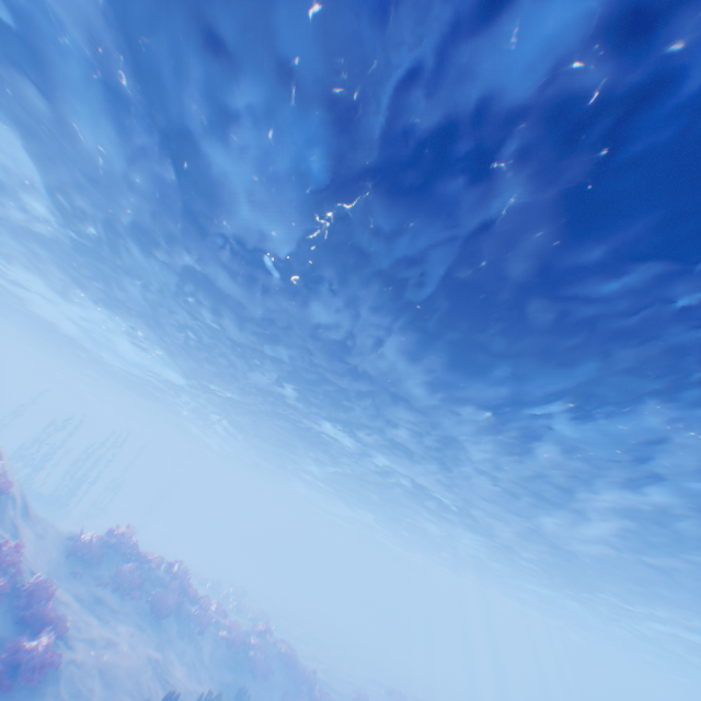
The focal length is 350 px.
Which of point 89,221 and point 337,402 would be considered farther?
point 337,402

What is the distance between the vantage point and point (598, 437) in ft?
39.1

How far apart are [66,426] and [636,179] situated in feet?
141

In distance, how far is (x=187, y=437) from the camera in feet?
185

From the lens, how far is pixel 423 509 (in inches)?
1192

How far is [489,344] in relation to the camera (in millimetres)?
10492

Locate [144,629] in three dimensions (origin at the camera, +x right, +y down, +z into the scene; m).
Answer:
(-8.04, 10.86, 13.66)

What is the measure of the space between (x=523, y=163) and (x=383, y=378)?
31.9 ft

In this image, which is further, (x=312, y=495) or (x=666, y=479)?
(x=312, y=495)

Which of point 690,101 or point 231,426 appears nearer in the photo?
point 690,101

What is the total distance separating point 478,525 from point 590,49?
1142 inches

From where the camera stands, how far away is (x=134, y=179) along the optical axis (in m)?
11.1

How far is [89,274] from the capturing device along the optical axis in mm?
18906

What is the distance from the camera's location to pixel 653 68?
481cm

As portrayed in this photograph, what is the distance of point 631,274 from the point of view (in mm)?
7141

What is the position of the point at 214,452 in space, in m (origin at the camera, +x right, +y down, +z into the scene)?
(-22.64, 17.00, 58.19)

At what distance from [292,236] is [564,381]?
9123mm

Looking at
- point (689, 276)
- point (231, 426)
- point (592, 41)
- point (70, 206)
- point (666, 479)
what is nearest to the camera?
point (592, 41)

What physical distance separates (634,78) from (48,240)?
22958 mm

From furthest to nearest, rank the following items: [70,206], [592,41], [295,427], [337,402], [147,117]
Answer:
1. [295,427]
2. [337,402]
3. [70,206]
4. [147,117]
5. [592,41]

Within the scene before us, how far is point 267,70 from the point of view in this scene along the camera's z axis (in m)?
6.89

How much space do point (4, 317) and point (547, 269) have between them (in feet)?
172

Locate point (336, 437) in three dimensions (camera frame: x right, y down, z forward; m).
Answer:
(-0.94, 5.95, 23.97)
